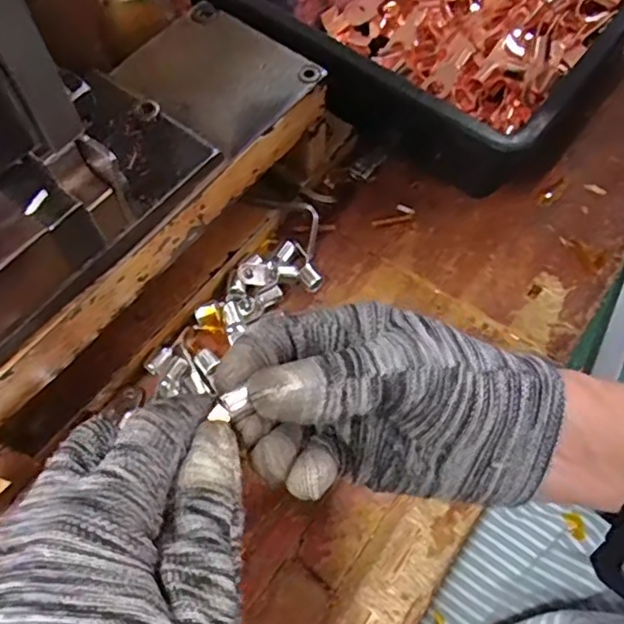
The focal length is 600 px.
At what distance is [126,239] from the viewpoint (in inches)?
9.64

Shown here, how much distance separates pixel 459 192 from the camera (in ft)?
1.195

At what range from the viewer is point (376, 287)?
338 millimetres

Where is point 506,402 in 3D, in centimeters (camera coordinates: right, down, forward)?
(7.0, 3.2, 21.6)

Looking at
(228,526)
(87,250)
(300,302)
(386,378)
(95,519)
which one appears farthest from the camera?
(300,302)

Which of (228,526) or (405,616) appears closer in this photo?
(228,526)

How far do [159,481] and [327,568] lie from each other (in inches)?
5.37

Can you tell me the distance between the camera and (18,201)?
212 mm

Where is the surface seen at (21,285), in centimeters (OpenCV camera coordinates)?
(-10.4, -1.0, 21.5)

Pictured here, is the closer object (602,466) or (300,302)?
(602,466)

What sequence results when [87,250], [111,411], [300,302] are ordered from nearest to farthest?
1. [87,250]
2. [111,411]
3. [300,302]

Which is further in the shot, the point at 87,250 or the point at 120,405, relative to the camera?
the point at 120,405

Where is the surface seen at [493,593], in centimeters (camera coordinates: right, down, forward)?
(13.6, 21.1, 44.8)

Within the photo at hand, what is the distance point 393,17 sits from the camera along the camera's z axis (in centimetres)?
40.2

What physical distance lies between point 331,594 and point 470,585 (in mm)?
232

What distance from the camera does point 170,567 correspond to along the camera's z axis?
0.159 metres

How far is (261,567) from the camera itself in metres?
0.274

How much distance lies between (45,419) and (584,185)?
330mm

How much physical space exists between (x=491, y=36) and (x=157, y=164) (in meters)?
0.237

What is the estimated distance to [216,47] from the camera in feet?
0.975

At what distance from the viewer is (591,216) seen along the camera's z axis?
359 mm

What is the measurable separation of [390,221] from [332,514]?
0.169 m

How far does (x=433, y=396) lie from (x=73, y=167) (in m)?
0.153
